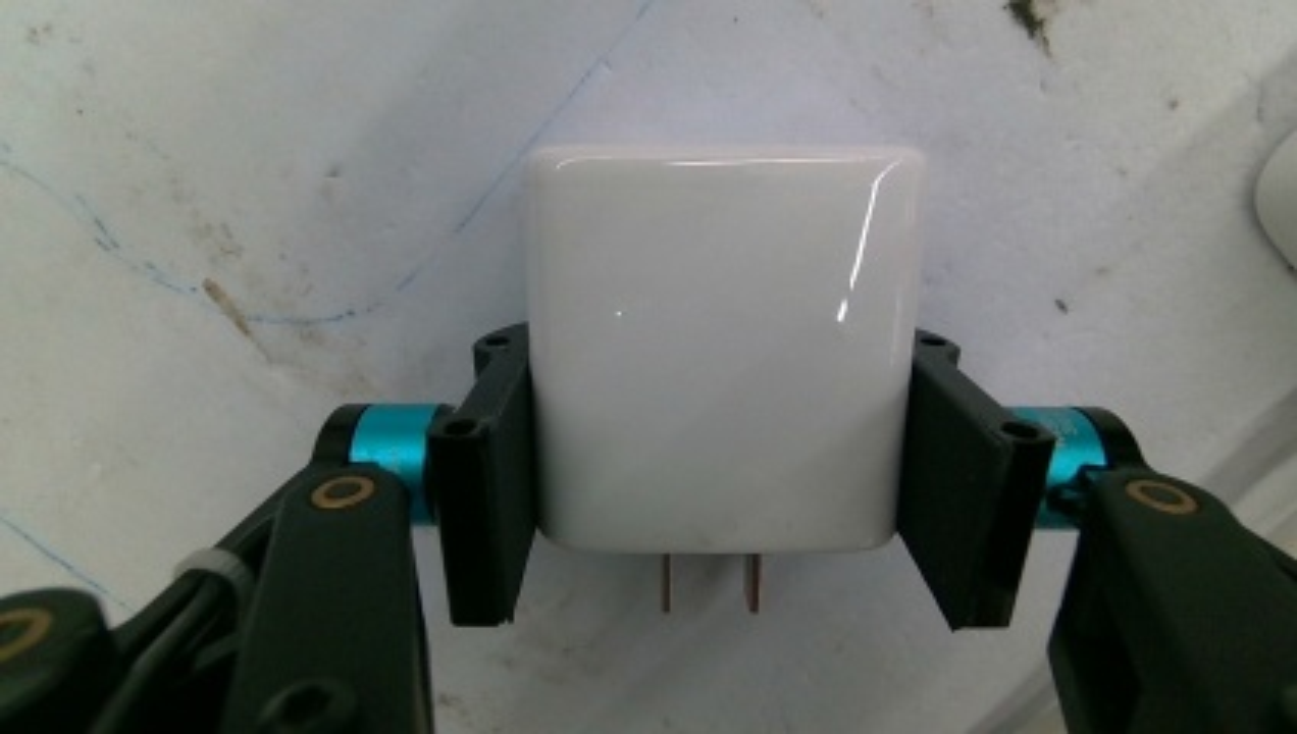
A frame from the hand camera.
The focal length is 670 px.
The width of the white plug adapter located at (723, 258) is 4.4 cm.
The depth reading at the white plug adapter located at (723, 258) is 7.4 cm.
